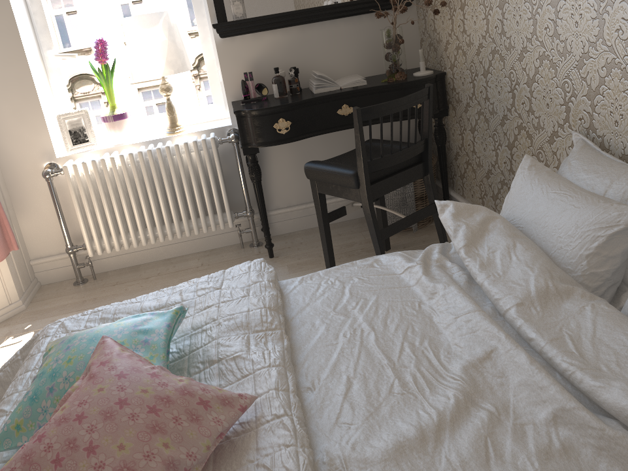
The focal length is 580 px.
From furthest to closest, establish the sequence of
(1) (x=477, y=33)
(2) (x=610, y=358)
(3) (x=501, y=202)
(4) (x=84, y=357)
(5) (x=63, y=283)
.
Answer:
(5) (x=63, y=283)
(3) (x=501, y=202)
(1) (x=477, y=33)
(4) (x=84, y=357)
(2) (x=610, y=358)

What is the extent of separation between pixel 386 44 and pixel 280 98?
2.02 ft

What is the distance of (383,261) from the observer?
1.77 m

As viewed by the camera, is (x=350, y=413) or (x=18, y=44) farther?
(x=18, y=44)

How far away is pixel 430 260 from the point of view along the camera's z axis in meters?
1.70

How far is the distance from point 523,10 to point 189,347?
5.36 ft

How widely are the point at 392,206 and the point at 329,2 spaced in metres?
1.15

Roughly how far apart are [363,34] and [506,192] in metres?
1.22

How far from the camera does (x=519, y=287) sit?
138 centimetres

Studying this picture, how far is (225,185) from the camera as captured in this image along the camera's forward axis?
3152 millimetres

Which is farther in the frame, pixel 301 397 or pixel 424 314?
pixel 424 314

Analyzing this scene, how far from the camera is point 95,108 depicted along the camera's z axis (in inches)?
128

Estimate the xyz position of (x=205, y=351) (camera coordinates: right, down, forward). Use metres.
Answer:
(-0.25, 0.27, 1.39)

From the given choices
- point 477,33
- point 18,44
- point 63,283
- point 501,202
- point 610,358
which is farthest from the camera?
point 63,283

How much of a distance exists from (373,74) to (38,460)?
8.71 feet

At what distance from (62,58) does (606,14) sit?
8.79ft

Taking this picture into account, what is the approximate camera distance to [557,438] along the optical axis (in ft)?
3.38

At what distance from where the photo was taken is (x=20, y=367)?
1558 millimetres

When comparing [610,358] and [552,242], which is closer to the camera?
[610,358]

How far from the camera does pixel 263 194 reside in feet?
9.88

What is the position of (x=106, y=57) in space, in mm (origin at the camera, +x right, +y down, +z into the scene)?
(-1114, -950, 3011)

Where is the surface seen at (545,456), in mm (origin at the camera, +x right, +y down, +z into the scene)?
(384, 364, 1000)

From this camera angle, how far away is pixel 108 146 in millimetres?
3134
